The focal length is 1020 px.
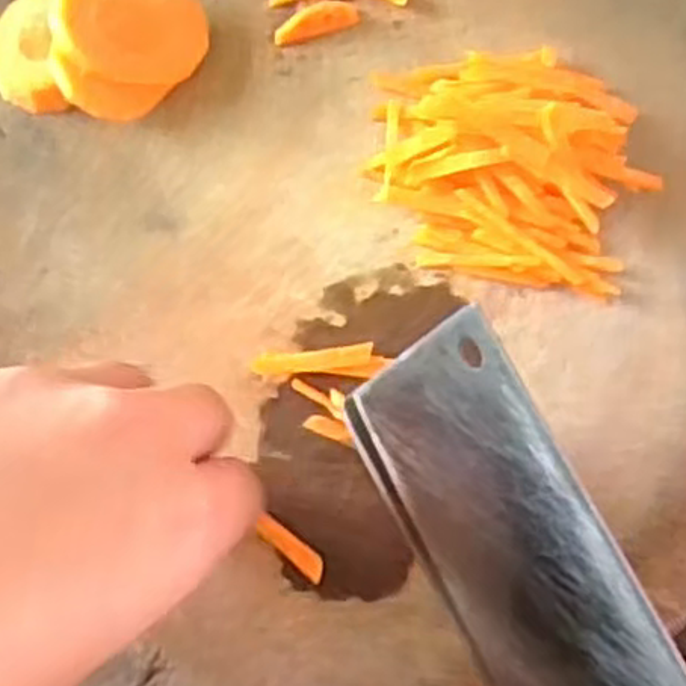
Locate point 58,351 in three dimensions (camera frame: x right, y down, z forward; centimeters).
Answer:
(-9.4, 0.3, 33.2)

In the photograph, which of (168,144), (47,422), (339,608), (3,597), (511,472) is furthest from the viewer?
(168,144)

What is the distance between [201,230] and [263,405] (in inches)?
2.55

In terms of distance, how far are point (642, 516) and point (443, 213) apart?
0.12m

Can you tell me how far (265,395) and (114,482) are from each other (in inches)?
5.16

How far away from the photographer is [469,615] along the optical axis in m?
0.29

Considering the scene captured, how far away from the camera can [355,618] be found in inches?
12.34

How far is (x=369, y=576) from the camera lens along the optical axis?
0.32 meters

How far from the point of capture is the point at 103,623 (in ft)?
0.65

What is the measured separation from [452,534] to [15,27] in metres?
0.23

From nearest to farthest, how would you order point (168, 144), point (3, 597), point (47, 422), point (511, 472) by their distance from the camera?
1. point (3, 597)
2. point (47, 422)
3. point (511, 472)
4. point (168, 144)

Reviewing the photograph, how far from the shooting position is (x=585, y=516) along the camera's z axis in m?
0.24

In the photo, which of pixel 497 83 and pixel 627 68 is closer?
pixel 497 83

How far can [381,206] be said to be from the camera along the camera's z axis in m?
0.35

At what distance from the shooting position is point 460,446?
268 mm

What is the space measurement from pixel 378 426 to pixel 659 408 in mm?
99

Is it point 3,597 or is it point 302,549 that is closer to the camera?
point 3,597

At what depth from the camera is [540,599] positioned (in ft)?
0.86

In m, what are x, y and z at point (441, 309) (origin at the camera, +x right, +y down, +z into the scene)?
(0.033, -0.011, 0.341)

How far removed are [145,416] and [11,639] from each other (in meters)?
0.06

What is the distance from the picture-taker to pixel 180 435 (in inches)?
9.19

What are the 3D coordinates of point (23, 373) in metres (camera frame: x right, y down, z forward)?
(-0.069, 0.007, 0.219)

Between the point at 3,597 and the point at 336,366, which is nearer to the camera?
the point at 3,597
